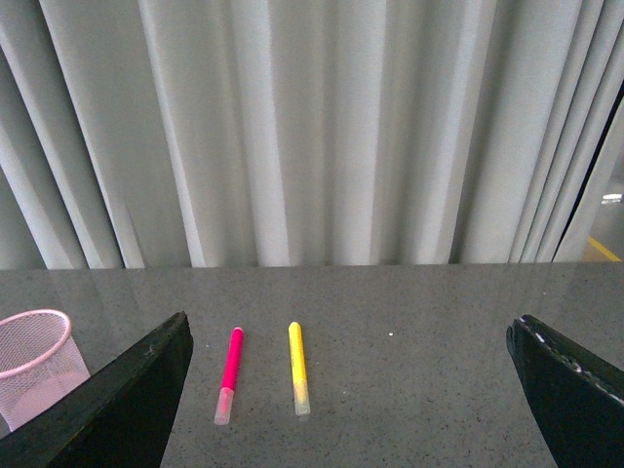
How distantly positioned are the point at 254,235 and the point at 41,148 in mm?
351

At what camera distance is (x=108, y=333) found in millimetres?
528

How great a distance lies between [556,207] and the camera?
617 millimetres

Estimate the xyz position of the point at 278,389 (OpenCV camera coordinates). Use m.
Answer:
(-0.039, 0.170, 0.437)

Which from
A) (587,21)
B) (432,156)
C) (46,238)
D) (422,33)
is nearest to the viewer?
(587,21)

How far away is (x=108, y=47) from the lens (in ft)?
1.70

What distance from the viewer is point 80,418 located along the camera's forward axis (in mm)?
64

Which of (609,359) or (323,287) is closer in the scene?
(609,359)

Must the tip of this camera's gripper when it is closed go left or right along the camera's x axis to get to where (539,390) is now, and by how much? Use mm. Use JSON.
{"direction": "right", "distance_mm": 43}

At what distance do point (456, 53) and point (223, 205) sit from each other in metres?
0.42

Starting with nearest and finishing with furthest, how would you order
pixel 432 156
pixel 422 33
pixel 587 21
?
pixel 587 21
pixel 422 33
pixel 432 156

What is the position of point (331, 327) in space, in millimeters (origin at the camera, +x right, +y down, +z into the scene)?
(25, 120, 529)

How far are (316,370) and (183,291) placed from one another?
26.9cm

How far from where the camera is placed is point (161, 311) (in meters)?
0.57

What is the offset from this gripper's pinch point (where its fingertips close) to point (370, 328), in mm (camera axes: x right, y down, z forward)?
(71, 98, 425)

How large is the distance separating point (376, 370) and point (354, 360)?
0.03 metres

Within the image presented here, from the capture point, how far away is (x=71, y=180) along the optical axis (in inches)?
22.58

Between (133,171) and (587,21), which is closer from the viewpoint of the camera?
(587,21)

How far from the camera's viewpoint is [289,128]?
566 millimetres

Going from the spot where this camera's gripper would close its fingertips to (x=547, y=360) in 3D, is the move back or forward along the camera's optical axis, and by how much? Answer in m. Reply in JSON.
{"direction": "back", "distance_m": 0.017}

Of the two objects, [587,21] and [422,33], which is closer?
[587,21]

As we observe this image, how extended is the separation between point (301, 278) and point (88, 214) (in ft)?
1.17

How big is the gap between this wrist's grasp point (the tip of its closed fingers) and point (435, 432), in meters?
0.35

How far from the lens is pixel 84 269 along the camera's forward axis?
26.42 inches

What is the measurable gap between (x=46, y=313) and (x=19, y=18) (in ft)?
1.17

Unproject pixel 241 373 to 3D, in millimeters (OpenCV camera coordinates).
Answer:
(-84, 160, 458)

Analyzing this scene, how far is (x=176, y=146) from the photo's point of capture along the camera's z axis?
54.4 cm
